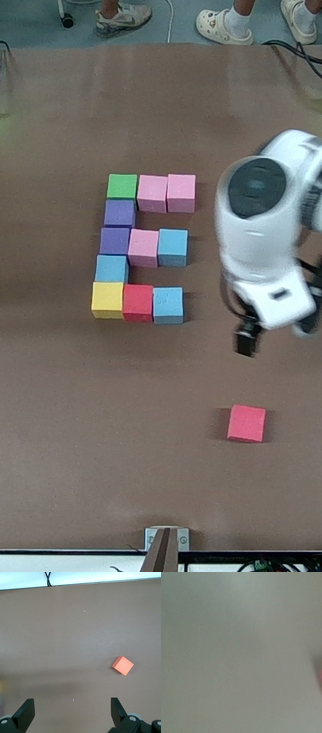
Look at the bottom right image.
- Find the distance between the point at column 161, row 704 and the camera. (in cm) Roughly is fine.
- 41 cm
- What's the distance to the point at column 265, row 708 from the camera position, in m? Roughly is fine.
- 0.39 m
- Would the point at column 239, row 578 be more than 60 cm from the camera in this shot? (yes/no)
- no
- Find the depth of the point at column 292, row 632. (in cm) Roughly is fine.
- 40 cm
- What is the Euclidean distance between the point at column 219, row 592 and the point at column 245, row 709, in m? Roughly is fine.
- 0.20 m
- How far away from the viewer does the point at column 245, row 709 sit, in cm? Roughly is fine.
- 39 cm
